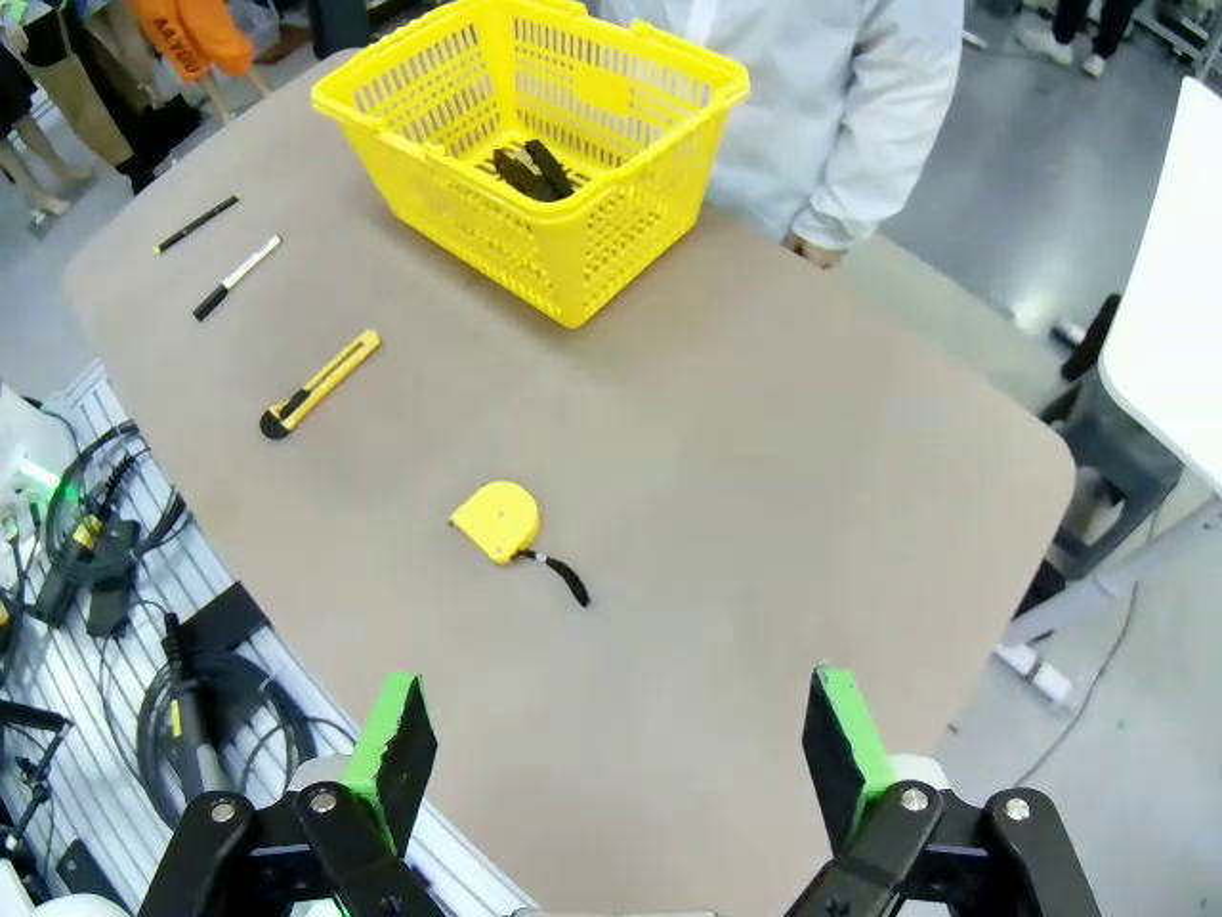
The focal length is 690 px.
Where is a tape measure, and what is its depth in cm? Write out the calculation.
Location: (499, 522)
Edges: (474, 492), (589, 598)
Apparent span = √((589 - 474)² + (598 - 492)²) = 156 px
Physical span ≈ 12.4 cm
Depth = focal length · physical span / apparent span = 690 · 12.4 / 156 = 54.8 cm
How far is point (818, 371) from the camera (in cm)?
60.6
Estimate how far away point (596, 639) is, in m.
0.512
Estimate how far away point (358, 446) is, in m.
0.595
